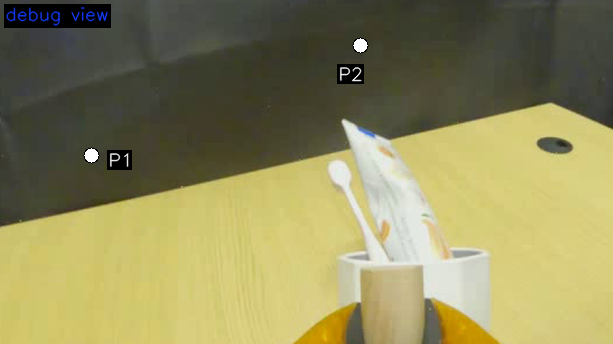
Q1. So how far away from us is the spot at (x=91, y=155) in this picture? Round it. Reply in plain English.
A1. Maybe 22 in.

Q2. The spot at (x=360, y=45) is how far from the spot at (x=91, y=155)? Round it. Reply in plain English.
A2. My estimate is 20 in.

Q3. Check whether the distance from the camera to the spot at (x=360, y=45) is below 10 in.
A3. no

